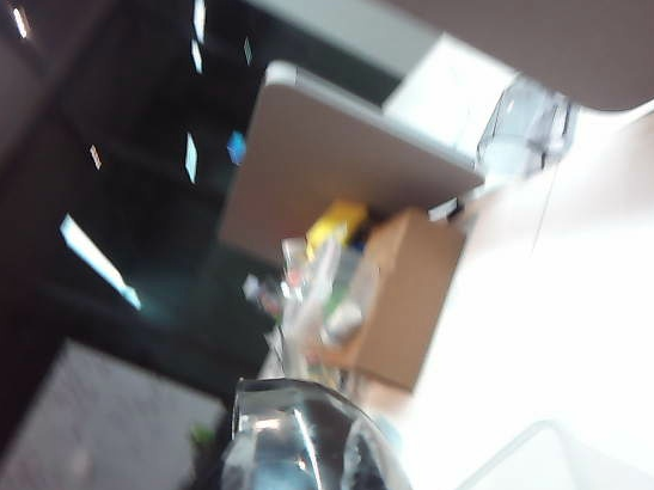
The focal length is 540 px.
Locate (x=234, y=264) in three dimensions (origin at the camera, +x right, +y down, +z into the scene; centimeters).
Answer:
(-57.9, 12.4, 345.1)

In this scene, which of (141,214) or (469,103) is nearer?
(469,103)

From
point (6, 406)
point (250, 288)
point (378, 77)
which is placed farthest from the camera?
point (6, 406)

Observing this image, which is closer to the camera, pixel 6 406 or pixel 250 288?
pixel 250 288

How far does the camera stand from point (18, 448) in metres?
3.061

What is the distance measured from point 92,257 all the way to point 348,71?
187.5 cm

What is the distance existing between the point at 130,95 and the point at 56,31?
513 millimetres

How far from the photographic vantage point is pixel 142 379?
3217 millimetres

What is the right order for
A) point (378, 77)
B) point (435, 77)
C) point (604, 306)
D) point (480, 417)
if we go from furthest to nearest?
point (378, 77) → point (435, 77) → point (480, 417) → point (604, 306)

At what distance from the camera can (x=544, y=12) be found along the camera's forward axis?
41.2 centimetres

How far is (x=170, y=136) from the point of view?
134.25 inches

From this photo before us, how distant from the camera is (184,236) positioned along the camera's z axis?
343.4cm

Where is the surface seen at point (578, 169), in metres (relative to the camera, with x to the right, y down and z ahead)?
(0.269, -0.081, 0.573)

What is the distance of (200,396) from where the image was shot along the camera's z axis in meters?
3.303

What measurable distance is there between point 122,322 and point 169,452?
0.803 m

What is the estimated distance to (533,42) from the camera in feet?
1.465

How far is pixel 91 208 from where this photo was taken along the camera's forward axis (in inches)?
131.64

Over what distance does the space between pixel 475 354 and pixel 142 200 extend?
10.216 ft

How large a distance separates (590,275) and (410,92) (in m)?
1.312

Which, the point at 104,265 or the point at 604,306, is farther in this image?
the point at 104,265

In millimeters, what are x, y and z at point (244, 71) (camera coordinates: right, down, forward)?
(-515, -1090, 3419)

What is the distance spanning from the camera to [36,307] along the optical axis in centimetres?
323.2

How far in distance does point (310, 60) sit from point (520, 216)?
259.4cm
